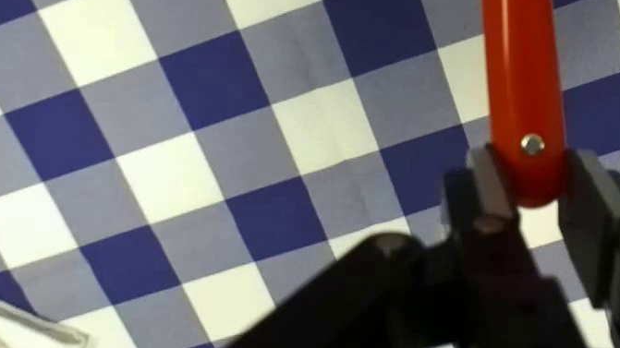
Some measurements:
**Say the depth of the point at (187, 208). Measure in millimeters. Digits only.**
374

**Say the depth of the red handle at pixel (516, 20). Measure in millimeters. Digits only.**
155

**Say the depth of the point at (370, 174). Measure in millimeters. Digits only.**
350

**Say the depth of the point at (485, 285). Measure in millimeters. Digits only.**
105

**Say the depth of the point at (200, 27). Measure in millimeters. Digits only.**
329

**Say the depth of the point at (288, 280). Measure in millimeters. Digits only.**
384

